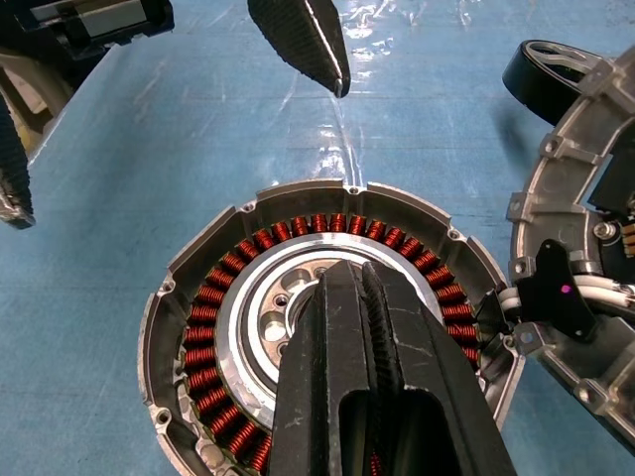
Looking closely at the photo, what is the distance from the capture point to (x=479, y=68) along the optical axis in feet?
0.722

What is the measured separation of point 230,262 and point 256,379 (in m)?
0.036

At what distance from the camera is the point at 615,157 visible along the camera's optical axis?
0.089 m

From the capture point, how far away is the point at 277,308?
0.356 ft

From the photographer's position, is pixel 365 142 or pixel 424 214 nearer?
pixel 424 214

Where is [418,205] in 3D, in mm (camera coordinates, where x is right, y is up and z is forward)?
(32, 10, 122)

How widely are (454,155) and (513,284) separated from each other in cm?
9.5

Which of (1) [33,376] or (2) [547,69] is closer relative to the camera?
(1) [33,376]

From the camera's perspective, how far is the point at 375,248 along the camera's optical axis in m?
0.120

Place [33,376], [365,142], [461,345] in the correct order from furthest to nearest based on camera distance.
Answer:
1. [365,142]
2. [33,376]
3. [461,345]

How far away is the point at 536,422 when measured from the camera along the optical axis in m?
0.112

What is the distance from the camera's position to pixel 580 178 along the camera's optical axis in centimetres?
9.3

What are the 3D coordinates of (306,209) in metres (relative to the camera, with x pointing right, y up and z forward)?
(-0.003, 0.010, 0.131)

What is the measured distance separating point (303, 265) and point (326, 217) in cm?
2.3

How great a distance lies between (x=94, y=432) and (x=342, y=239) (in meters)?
0.094

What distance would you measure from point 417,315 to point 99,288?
0.124 meters

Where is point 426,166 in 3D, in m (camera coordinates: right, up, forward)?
(0.050, 0.033, 0.177)

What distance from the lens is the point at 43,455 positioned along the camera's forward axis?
113mm

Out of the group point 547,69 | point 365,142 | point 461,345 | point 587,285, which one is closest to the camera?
point 587,285

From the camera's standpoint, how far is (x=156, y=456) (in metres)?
0.112

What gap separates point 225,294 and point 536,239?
3.32 inches

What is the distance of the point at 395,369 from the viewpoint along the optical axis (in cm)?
6.2

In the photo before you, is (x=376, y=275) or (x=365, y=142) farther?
(x=365, y=142)
